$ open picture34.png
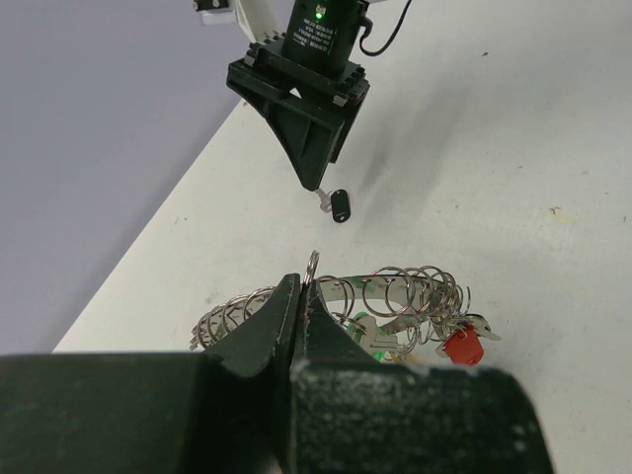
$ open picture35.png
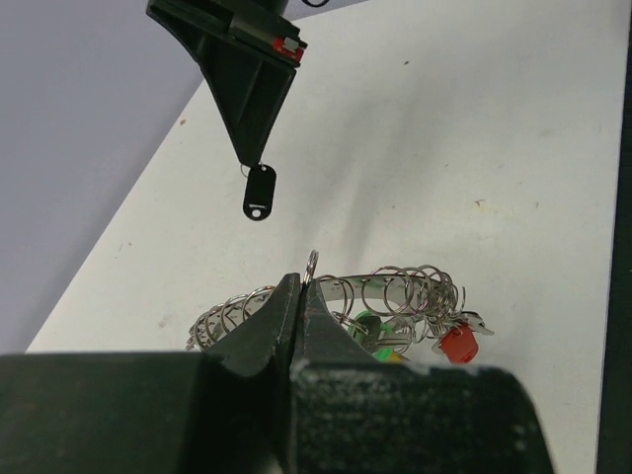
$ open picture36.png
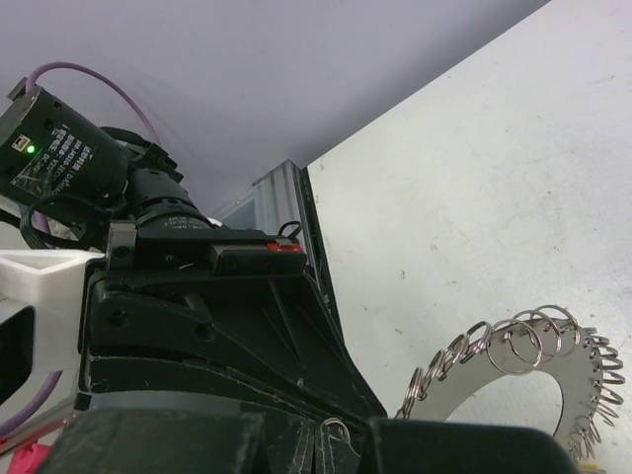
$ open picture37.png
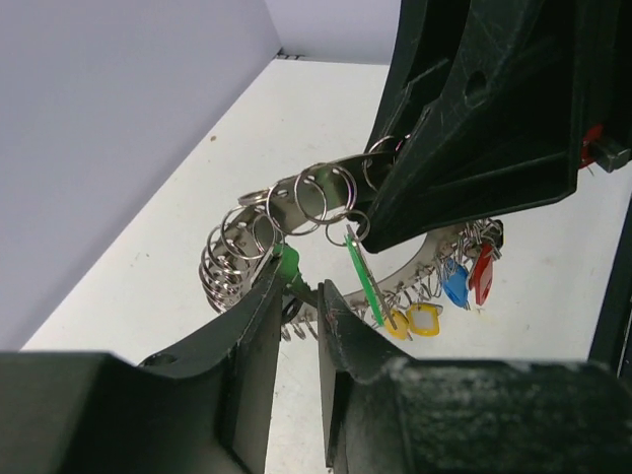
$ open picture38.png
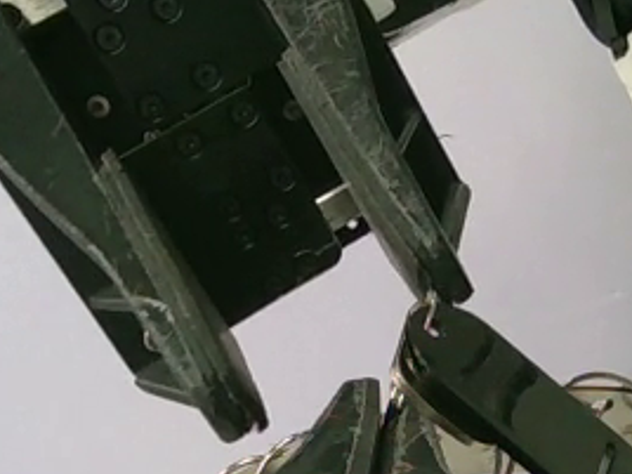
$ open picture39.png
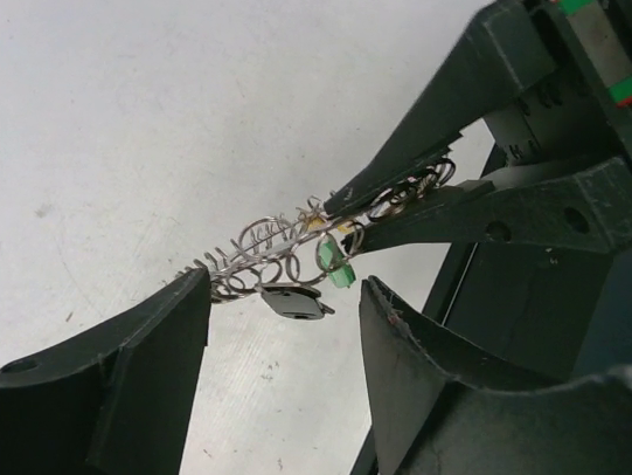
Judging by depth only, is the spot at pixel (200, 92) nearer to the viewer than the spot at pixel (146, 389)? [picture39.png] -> no
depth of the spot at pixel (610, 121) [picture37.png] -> Somewhere near 119mm.
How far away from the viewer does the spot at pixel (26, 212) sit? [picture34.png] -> It's roughly 548mm from the lens.
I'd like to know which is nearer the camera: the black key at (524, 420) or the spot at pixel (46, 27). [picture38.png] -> The black key at (524, 420) is in front.
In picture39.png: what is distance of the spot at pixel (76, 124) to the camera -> I'd estimate 542mm.
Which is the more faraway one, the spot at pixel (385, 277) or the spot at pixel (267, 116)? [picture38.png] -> The spot at pixel (385, 277) lies farther out.
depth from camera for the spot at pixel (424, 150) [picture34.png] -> Close to 454mm.
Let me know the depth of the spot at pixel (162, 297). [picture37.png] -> The camera is 587mm from the spot at pixel (162, 297).
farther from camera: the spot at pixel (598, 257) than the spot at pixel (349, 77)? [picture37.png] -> no
